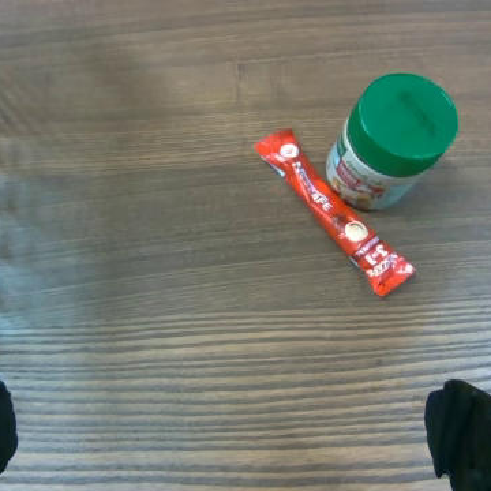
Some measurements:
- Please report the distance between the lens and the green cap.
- Approx. 28.3 cm
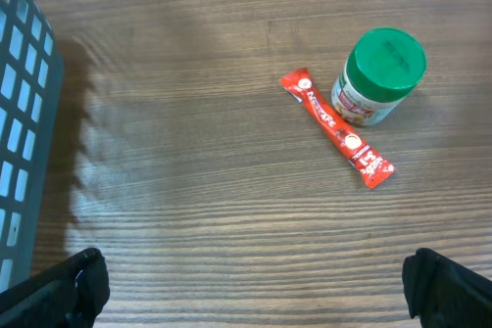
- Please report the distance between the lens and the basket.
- Approx. 24.1 cm
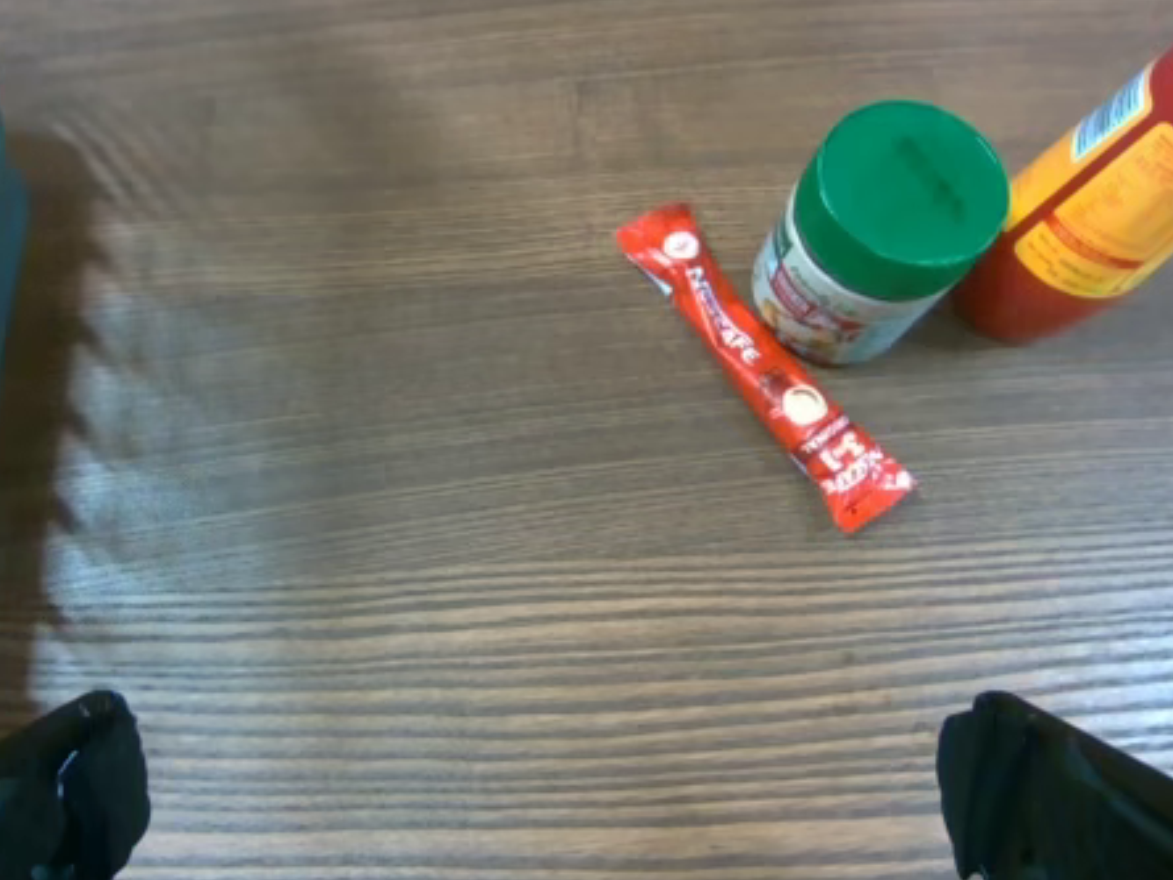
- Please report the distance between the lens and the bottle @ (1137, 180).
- Approx. 27.3 cm
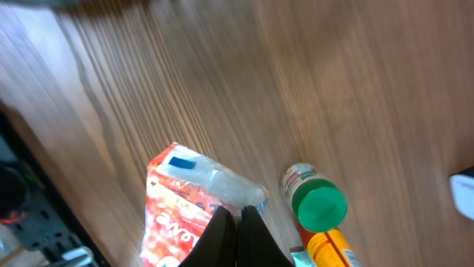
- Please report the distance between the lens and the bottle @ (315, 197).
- Approx. 29.7 cm
